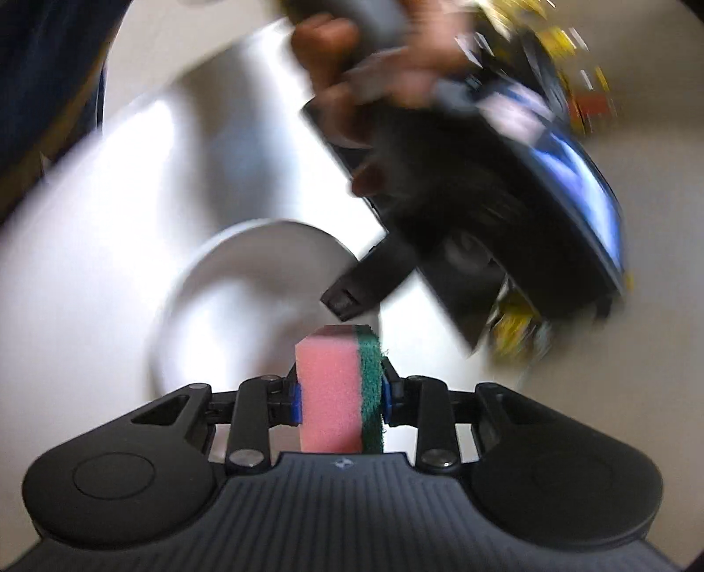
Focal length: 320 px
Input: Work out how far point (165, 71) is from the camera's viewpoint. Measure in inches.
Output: approximately 34 inches
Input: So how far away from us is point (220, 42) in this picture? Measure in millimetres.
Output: approximately 958 millimetres
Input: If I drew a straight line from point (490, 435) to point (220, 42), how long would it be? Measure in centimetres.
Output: approximately 142 centimetres
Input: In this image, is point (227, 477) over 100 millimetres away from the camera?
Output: no
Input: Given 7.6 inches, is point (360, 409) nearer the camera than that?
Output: yes
